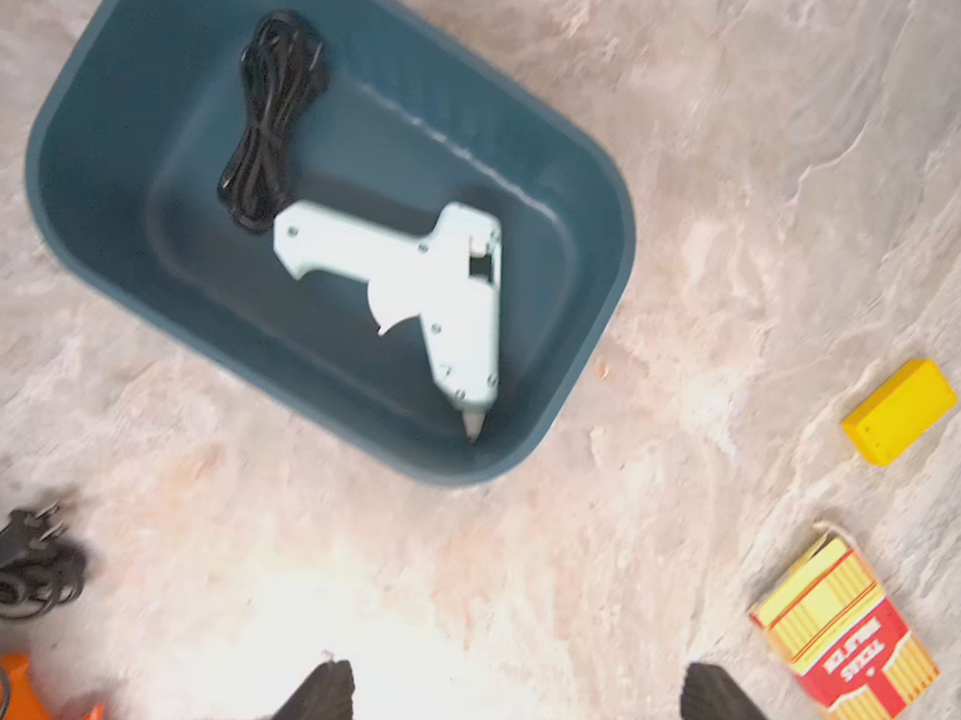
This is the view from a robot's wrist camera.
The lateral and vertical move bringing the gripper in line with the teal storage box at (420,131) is 6 centimeters to the left and 7 centimeters up.
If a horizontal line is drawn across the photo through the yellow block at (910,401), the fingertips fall below it.
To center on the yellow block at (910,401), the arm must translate right.
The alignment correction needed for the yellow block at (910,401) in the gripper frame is 23 centimeters to the right and 6 centimeters down.
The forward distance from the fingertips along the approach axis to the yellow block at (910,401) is 22 centimeters.
